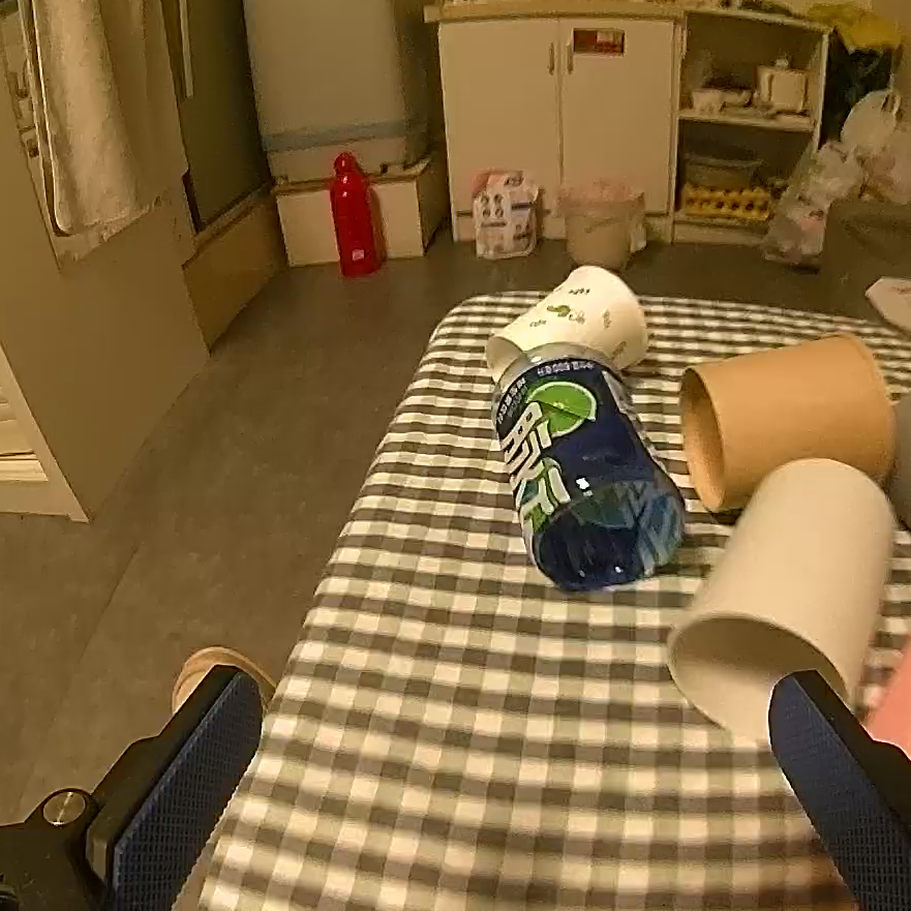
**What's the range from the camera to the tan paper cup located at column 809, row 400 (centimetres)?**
26 centimetres

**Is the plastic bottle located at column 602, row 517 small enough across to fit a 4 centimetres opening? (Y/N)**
N

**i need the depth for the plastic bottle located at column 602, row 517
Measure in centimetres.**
25 centimetres

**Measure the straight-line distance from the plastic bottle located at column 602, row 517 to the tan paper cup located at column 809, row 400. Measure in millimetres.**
112 millimetres

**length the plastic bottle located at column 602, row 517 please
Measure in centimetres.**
12 centimetres

